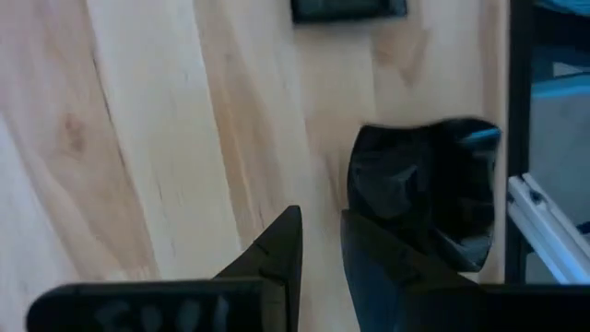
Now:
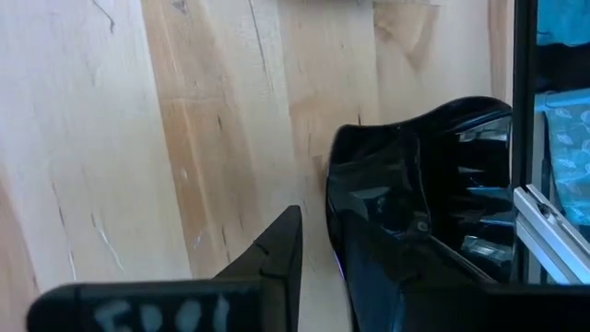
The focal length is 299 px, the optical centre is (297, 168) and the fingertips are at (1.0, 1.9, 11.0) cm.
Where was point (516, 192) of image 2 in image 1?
[511, 181]
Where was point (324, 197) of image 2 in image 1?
[336, 183]
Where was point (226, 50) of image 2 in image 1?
[256, 79]
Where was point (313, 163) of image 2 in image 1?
[323, 158]
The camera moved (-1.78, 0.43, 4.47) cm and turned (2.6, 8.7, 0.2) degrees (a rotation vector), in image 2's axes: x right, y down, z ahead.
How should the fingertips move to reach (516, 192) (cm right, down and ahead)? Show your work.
Match in image 1: (511, 181)
Lens distortion: small
Without the rotation = (511, 181) rotated by (-2.6, -8.7, -0.2) degrees = (449, 192)
Parallax in x = 449 − 516 = -67 px
Pixels from centre = 449 − 297 = 152 px
Depth = (focal length × move right − pixels from centre × move ahead) ÷ parallax = (299 × (-1.78) − 152 × 4.47) ÷ (-67) = (-532.22 − 679.44) ÷ (-67) = -1211.66 ÷ (-67) = 18.1 cm
Right of the camera ≈ 13.4 cm
Down from the camera ≈ 1.4 cm
From the fingertips = (right, down, depth) − fingertips = (13.4, 1.4, 18.1) − (1.0, 1.9, 11.0) = (12.4, -0.5, 7.1) cm
Between the fingers? no
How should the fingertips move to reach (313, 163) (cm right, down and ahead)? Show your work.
Match in image 1: (323, 158)
Lens distortion: small
Without the rotation = (323, 158) rotated by (-2.6, -8.7, -0.2) degrees = (277, 172)
Parallax in x = 277 − 313 = -36 px
Pixels from centre = 277 − 297 = -20 px
Depth = (focal length × move right − pixels from centre × move ahead) ÷ parallax = (299 × (-1.78) − (-20) × 4.47) ÷ (-36) = (-532.22 − (-89.4)) ÷ (-36) = -442.82 ÷ (-36) = 12.3 cm
Right of the camera = (x − centre x) × depth ÷ focal length = (313 − 297) × 12.3 ÷ 299 = 0.7 cm
Down from the camera = (y − centre y) × depth ÷ focal length = (163 − 168) × 12.3 ÷ 299 = -0.2 cm
From the fingertips = (right, down, depth) − fingertips = (0.7, -0.2, 12.3) − (1.0, 1.9, 11.0) = (-0.3, -2.1, 1.3) cm
Between the fingers? no
